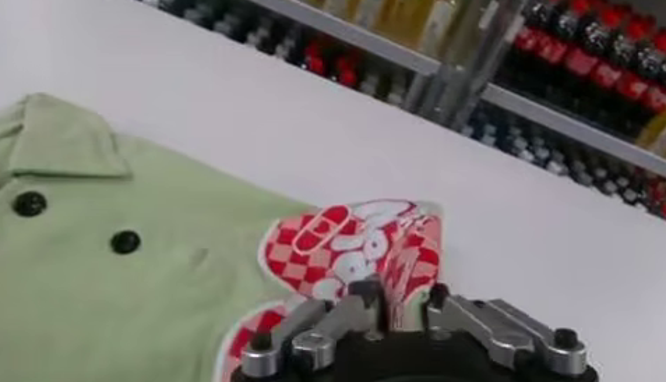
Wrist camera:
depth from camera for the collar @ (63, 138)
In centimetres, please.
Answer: 33.5
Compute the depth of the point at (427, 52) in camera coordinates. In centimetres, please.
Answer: 98.4
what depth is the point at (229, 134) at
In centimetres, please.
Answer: 40.5
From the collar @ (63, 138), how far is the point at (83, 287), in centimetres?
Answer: 13.1
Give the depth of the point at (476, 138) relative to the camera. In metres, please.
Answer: 1.190
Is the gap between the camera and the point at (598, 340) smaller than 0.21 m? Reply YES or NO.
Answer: NO
